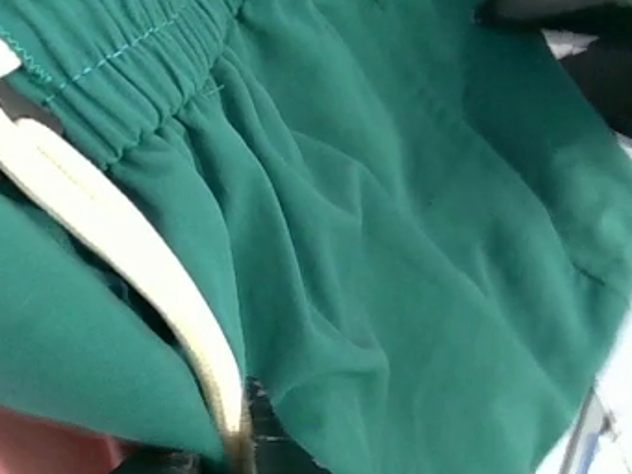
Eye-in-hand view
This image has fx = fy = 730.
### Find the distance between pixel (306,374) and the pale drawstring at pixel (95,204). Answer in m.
0.079m.

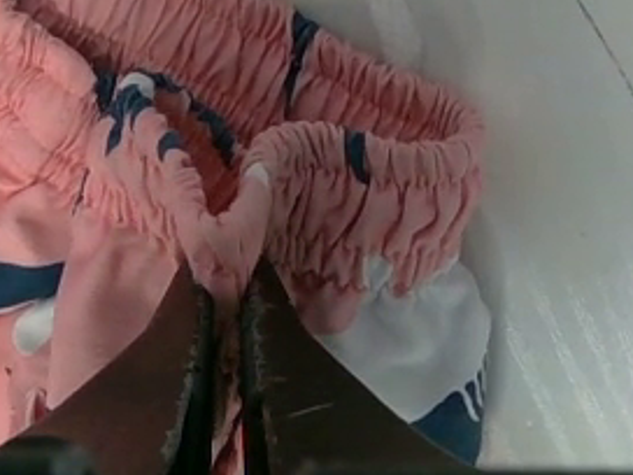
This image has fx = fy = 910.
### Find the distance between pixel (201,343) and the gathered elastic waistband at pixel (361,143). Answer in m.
0.058m.

